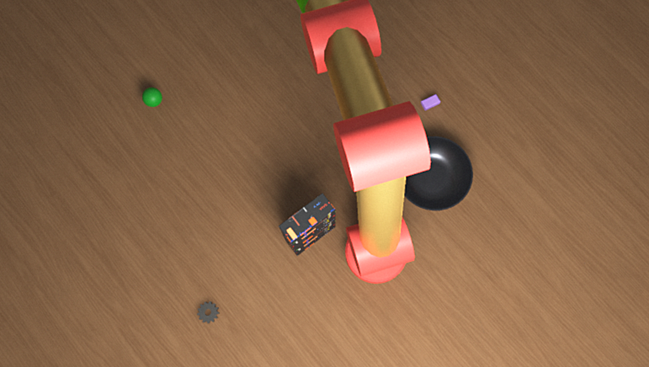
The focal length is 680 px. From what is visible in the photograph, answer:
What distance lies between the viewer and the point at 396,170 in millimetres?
827

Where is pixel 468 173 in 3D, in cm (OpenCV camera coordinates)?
(27.9, -1.9, 132.7)

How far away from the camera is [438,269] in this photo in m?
1.32

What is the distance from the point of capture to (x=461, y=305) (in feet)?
4.26

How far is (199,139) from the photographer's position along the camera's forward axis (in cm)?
138.4

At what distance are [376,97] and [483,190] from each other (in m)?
0.56

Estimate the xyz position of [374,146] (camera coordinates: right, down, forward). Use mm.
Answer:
(59, -43, 810)

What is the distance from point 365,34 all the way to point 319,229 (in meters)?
0.40

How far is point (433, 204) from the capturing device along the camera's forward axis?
132.8cm

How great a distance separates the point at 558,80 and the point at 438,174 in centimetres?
32.2

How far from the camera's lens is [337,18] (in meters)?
0.97

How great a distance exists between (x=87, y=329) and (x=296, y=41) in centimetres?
70.6

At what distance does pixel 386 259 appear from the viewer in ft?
3.84

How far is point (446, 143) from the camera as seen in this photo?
4.400 feet

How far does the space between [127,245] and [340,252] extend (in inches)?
16.35

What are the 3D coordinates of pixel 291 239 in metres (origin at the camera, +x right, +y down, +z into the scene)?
(-0.055, 0.094, 1.152)

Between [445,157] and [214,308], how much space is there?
537mm

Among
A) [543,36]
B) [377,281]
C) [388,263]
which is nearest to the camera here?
[388,263]

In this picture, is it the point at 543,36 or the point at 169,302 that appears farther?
the point at 543,36

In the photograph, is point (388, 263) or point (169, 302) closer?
point (388, 263)

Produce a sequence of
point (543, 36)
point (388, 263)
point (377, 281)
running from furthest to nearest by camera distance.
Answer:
1. point (543, 36)
2. point (377, 281)
3. point (388, 263)

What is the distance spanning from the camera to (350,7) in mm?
979
